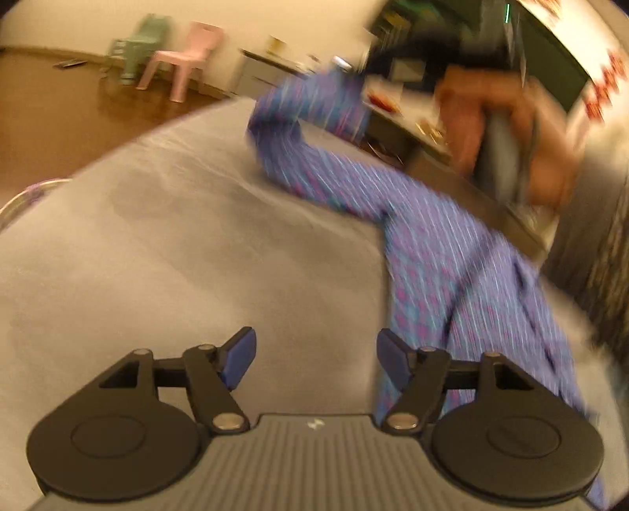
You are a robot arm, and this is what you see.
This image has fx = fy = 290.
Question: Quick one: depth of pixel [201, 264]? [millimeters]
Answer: about 209 millimeters

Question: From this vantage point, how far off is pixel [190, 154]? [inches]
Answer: about 11.7 inches

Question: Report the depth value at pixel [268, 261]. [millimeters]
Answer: about 243 millimeters

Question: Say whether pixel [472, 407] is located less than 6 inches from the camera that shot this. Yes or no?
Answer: yes

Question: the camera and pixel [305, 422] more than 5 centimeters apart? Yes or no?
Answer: yes

